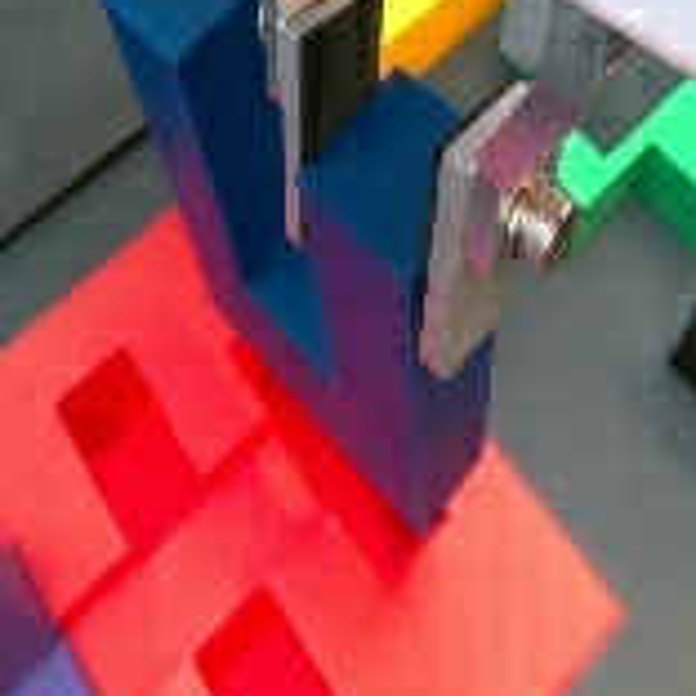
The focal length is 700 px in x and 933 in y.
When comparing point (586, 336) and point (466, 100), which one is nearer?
point (586, 336)

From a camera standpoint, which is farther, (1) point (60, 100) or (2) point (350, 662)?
(1) point (60, 100)

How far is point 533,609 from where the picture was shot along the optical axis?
0.26 m

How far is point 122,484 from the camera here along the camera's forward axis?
320 millimetres

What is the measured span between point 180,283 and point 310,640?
0.439 feet

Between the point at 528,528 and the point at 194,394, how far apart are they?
5.60 inches

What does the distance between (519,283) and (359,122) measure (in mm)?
246

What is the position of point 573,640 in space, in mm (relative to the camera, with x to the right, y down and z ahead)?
(83, 81, 252)

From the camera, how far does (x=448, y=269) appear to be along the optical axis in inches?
4.98

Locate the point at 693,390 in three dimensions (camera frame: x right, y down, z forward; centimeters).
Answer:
(17.5, 1.6, 35.3)

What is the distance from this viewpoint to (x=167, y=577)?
0.27 metres

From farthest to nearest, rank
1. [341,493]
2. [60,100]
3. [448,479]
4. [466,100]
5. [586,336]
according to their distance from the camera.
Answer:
[466,100] → [60,100] → [586,336] → [341,493] → [448,479]

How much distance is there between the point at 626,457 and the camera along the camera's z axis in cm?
33.9

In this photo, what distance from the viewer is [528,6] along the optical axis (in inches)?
16.43

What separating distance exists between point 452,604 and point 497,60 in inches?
11.19

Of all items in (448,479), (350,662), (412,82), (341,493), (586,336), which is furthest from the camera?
(586,336)

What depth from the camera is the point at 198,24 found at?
6.81 inches

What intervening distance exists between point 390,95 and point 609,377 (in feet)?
0.80

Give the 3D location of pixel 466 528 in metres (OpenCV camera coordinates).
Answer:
(0.046, 0.053, 0.270)

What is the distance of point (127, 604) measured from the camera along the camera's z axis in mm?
269

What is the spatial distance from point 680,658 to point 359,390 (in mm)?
207

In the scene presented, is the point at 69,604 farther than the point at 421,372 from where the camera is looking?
Yes

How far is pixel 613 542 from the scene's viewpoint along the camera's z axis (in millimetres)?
322
